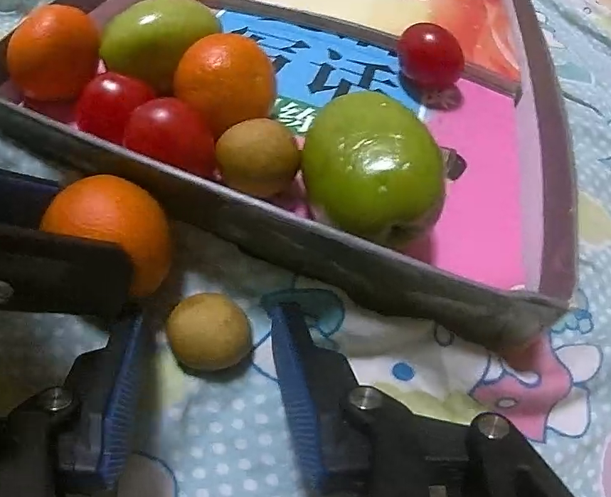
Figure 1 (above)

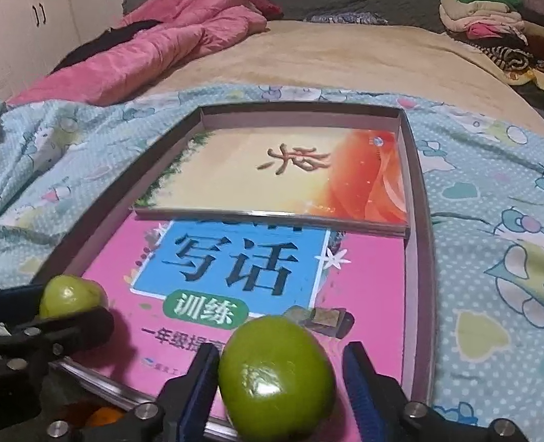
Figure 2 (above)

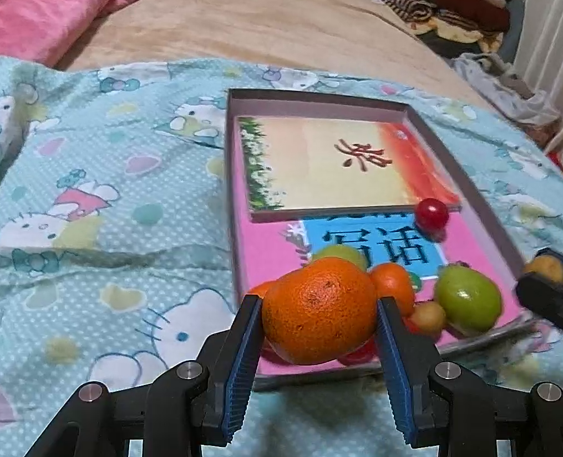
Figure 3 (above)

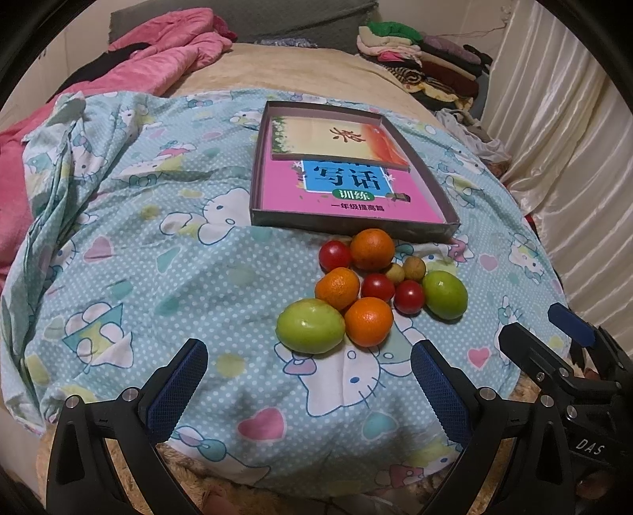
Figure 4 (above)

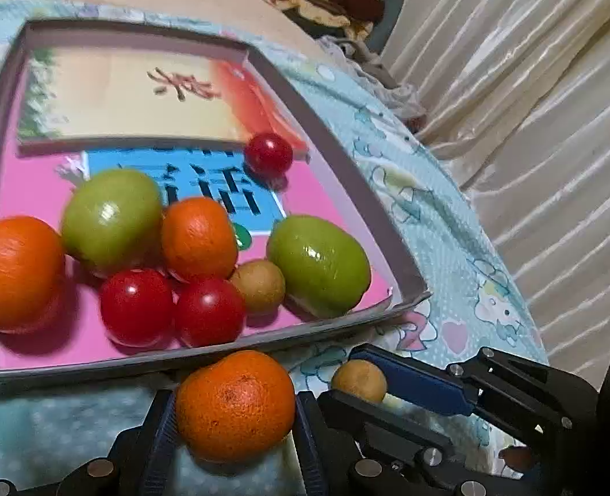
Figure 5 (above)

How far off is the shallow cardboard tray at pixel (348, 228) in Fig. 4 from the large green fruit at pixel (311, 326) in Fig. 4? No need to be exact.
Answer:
Just about 101 millimetres.
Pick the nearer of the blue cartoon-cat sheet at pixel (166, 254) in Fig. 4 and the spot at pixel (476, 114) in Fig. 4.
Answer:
Looks like the blue cartoon-cat sheet at pixel (166, 254) in Fig. 4.
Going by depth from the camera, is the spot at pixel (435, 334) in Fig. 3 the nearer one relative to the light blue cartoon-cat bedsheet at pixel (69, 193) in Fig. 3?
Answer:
Yep
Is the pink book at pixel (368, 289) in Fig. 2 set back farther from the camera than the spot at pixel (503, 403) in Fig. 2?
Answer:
Yep
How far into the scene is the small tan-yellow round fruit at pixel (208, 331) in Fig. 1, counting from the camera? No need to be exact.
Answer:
Close to 110 millimetres.
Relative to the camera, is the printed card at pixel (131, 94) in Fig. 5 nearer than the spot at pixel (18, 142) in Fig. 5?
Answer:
Nope
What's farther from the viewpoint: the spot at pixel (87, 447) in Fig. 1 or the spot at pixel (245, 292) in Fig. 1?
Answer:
Looks like the spot at pixel (245, 292) in Fig. 1.
